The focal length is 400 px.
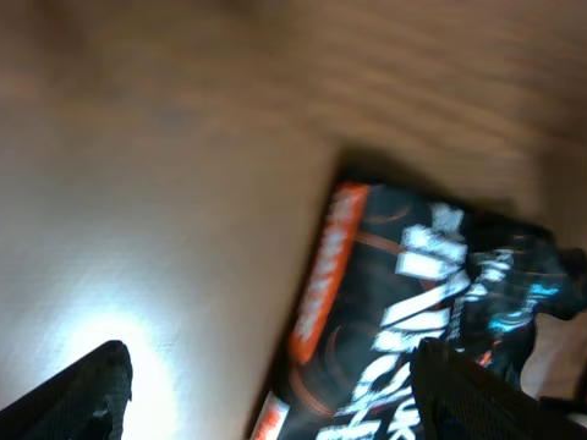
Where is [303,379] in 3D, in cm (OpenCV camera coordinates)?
(0.6, 9.3, 23.2)

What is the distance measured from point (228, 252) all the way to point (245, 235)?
0.043ft

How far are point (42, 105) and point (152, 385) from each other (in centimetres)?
15.3

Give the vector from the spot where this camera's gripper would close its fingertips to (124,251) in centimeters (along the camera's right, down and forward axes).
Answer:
(-7.7, -1.9, 9.5)

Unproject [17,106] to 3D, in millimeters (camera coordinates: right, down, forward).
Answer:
(-113, -46, 155)

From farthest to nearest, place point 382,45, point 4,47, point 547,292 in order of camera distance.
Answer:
point 547,292 > point 382,45 > point 4,47

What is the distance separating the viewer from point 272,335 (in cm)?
24.4

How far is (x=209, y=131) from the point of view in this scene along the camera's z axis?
195mm

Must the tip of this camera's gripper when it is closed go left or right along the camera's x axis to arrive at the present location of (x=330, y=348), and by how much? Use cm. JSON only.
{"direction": "right", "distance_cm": 2.7}

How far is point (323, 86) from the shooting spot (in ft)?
0.71

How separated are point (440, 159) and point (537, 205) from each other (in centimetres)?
12.5

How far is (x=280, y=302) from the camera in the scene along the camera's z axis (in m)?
0.24

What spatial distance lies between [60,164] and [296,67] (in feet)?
0.41

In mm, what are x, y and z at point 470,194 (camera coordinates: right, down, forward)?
(128, -18, 296)

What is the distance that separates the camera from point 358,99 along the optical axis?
23.1cm

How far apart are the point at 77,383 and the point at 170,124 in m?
0.14

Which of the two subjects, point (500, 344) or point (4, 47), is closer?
point (4, 47)

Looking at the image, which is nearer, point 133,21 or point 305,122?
point 133,21

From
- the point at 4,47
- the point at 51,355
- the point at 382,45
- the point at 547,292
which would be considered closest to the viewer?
the point at 4,47

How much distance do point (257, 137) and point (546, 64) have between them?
234 mm

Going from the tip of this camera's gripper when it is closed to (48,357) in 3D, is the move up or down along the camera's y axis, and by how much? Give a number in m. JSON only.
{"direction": "down", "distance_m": 0.033}

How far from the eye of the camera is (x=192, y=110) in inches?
7.42

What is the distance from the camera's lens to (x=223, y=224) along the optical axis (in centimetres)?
21.1

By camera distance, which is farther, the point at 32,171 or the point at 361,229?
the point at 361,229

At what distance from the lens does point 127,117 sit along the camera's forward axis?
176 millimetres

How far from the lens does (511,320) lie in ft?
0.92

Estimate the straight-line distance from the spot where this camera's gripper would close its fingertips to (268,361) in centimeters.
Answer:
16.4
